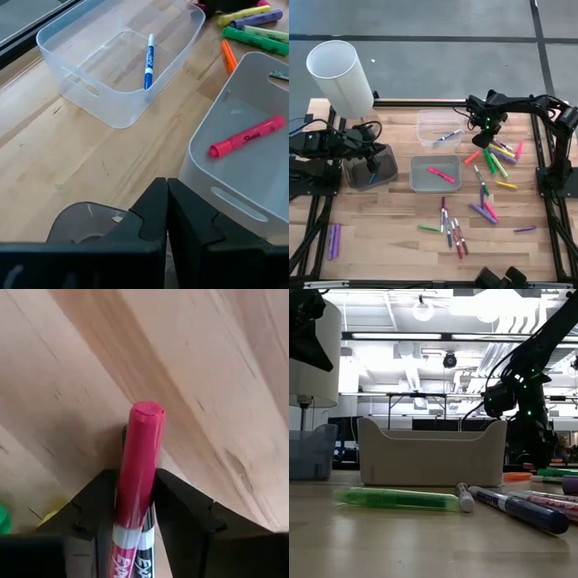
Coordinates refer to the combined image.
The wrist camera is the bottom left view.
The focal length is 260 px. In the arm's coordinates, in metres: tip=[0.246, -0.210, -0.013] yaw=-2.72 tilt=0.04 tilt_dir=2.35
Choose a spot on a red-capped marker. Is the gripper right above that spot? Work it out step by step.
Red-capped marker: at (143, 441)
Where the gripper would land: (137, 478)
Error right in the picture ≈ -0.001 m
Error up in the picture ≈ 0.025 m
Picture right, in the arm's axes = (cos(yaw), sin(yaw)) = (cos(-2.72), sin(-2.72)) = (-0.912, -0.409)
Picture up, in the arm's axes = (-sin(yaw), cos(yaw)) = (0.409, -0.912)
Move = error right × picture right + error up × picture up = -0.001 × (-0.912, -0.409) + 0.025 × (0.409, -0.912) = (0.011, -0.022) m
Target = tip + move = (0.246, -0.210) + (0.011, -0.022) = (0.257, -0.232) m
Length of the move = √(0.011² + (-0.022)²) = 0.025 m
Lined up (within 0.02 m)? 0.025 ≥ 0.02, so no
